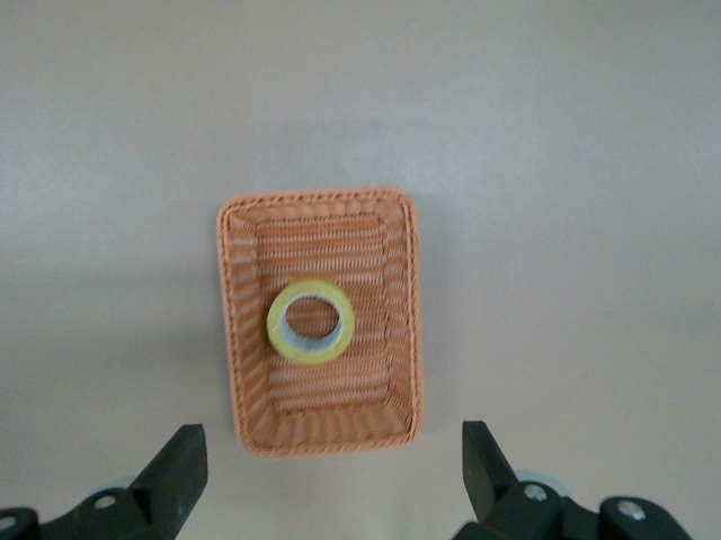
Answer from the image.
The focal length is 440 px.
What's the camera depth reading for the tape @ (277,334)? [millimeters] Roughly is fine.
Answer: About 574 mm.
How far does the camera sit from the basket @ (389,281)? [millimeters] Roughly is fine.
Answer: About 589 mm.
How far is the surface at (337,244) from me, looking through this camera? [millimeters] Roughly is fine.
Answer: About 590 mm.
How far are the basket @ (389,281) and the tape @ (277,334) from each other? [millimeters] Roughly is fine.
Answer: About 164 mm.
